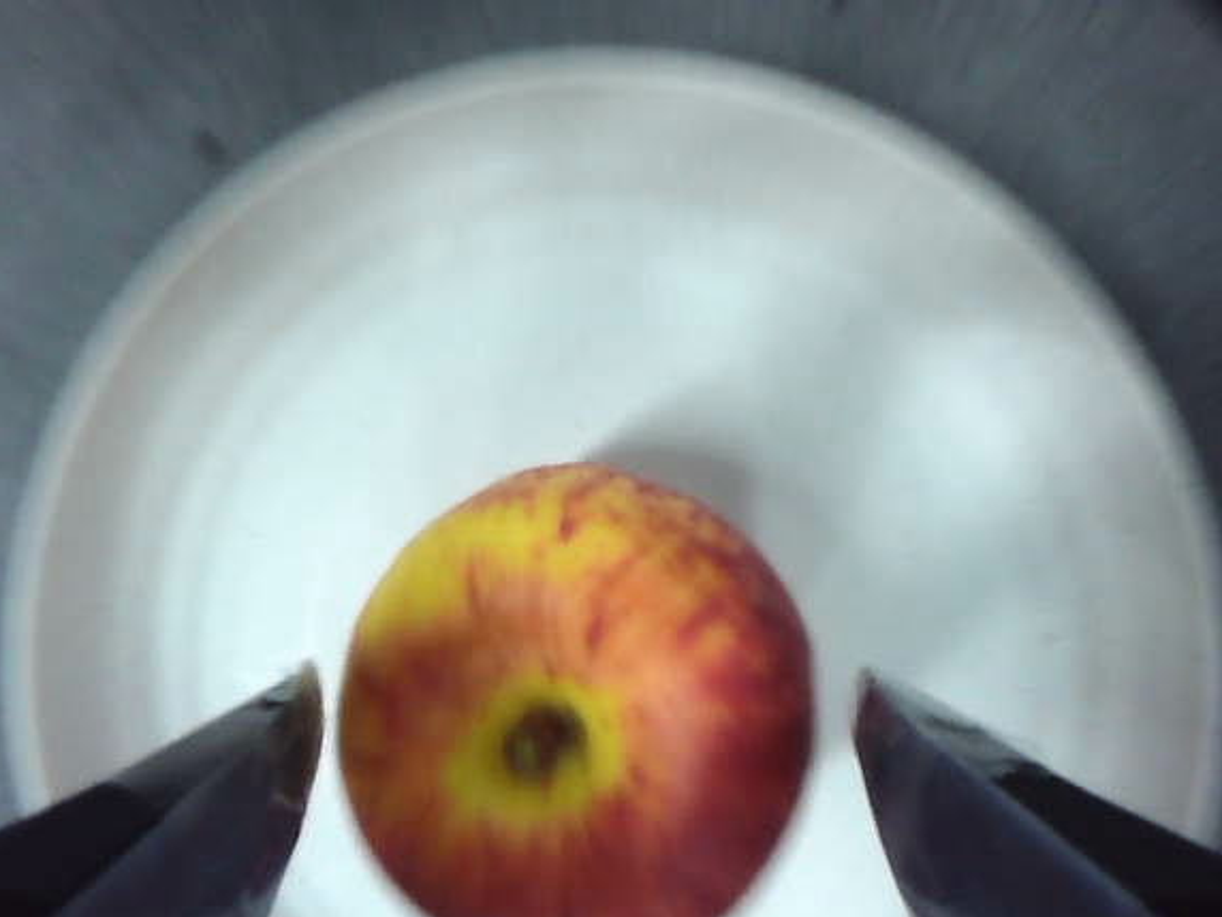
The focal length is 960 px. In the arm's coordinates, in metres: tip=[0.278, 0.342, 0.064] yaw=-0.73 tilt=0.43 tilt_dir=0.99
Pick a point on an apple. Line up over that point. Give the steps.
Apple: at (575, 715)
Where the gripper would land: (591, 696)
Error right in the picture ~ -0.001 m
Error up in the picture ~ -0.001 m
Picture right, in the arm's axes = (cos(yaw), sin(yaw)) = (cos(-0.73), sin(-0.73)) = (0.745, -0.667)
Picture up, in the arm's axes = (-sin(yaw), cos(yaw)) = (0.667, 0.745)
Move = error right * picture right + error up * picture up = -0.001 * (0.745, -0.667) + (-0.001) * (0.667, 0.745) = (-0.001, 0.000) m
New position = tip + move = (0.278, 0.342) + (-0.001, 0.000) = (0.277, 0.342) m
Distance to move = sqrt((-0.001)**2 + 0.000**2) = 0.001 m
Already lined up (within 0.02 m)? 0.001 < 0.02, so yes
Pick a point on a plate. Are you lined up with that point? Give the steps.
Plate: at (748, 319)
Where the gripper would land: (591, 696)
Error right in the picture ~ 0.025 m
Error up in the picture ~ 0.063 m
Picture right, in the arm's axes = (cos(yaw), sin(yaw)) = (cos(-0.73), sin(-0.73)) = (0.745, -0.667)
Picture up, in the arm's axes = (-sin(yaw), cos(yaw)) = (0.667, 0.745)
Move = error right * picture right + error up * picture up = 0.025 * (0.745, -0.667) + 0.063 * (0.667, 0.745) = (0.061, 0.030) m
New position = tip + move = (0.278, 0.342) + (0.061, 0.030) = (0.339, 0.372) m
Distance to move = sqrt(0.061**2 + 0.030**2) = 0.068 m
Lined up (within 0.02 m)? 0.068 >= 0.02, so no
